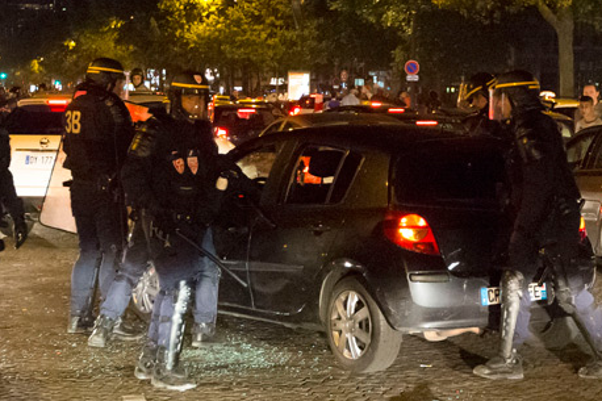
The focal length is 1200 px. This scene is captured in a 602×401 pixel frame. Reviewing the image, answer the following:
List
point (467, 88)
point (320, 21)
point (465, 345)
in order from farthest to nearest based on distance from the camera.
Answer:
point (320, 21)
point (467, 88)
point (465, 345)

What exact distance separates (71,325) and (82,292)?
279 mm

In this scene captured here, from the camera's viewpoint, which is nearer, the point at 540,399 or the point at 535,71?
the point at 540,399

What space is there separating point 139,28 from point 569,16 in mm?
49523

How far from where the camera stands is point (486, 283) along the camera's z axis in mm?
7255

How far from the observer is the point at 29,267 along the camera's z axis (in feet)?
39.9

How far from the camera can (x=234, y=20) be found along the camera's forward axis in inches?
2259

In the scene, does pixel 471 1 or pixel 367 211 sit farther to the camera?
pixel 471 1

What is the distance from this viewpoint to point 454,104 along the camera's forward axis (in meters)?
55.3

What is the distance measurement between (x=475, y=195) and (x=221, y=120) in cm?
1551

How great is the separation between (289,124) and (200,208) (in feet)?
25.5

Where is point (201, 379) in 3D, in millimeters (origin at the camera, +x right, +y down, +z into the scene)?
(-604, 1088, 7306)

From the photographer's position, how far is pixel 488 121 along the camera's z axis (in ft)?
33.0

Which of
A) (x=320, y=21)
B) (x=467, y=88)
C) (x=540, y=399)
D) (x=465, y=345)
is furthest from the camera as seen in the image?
(x=320, y=21)

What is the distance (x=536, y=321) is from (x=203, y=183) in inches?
88.8

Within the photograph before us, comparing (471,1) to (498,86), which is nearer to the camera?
(498,86)

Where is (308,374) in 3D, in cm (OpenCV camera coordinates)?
(4, 108, 750)

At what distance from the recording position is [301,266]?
767cm

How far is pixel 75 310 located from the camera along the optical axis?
869 cm

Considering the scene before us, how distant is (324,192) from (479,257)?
110 centimetres

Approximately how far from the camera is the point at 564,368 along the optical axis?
7693 mm

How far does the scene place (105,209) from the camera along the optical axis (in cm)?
837

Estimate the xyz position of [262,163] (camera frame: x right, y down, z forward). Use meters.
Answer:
(-0.28, -0.27, 8.68)
